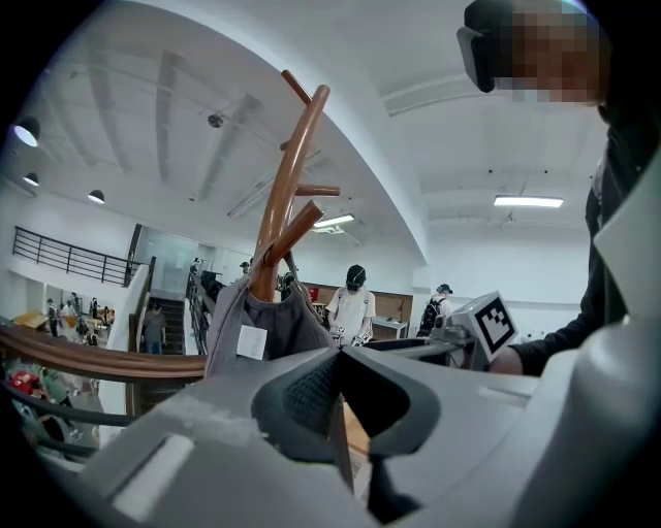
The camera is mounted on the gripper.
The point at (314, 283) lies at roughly 4.15 m from the camera.
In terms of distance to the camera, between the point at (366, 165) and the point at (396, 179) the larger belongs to the point at (396, 179).
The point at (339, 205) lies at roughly 2.72 m from the camera.
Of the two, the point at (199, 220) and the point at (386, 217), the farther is the point at (199, 220).
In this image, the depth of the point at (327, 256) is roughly 4.09 m.
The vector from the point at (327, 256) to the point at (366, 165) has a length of 3.21 m.
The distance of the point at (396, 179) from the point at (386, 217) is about 0.38 m.
